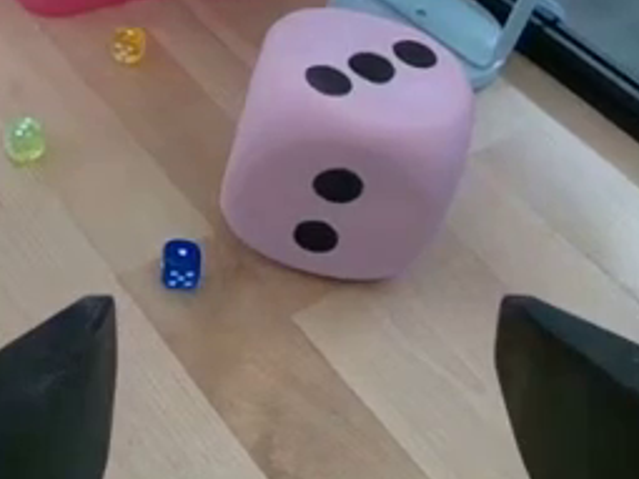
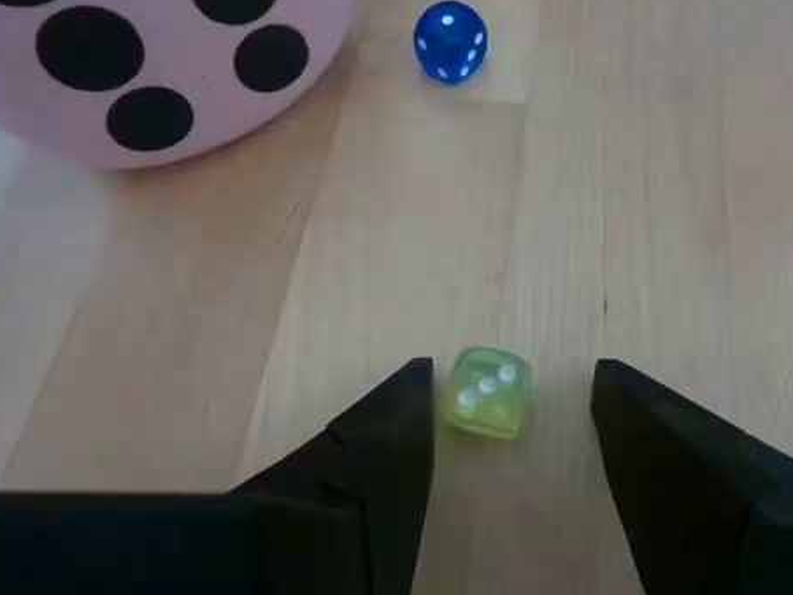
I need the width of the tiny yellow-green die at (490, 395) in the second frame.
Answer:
The tiny yellow-green die at (490, 395) in the second frame: about 15 millimetres.
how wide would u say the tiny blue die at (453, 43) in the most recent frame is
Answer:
About 18 millimetres across.
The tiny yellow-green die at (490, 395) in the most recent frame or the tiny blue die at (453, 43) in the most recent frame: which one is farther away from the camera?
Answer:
Looks like the tiny blue die.
